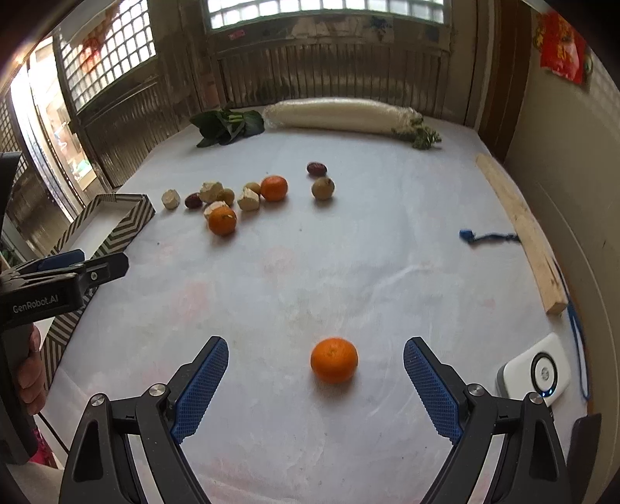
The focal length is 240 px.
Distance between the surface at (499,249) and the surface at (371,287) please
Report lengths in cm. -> 17.2 cm
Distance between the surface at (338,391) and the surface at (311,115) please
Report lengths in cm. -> 45.2 cm
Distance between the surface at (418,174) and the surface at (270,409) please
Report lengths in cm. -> 34.1 cm
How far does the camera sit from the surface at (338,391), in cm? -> 15.5 cm
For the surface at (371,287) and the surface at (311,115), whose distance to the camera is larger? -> the surface at (311,115)
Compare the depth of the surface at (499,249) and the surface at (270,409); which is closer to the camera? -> the surface at (270,409)
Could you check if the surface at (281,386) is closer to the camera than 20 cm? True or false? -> true
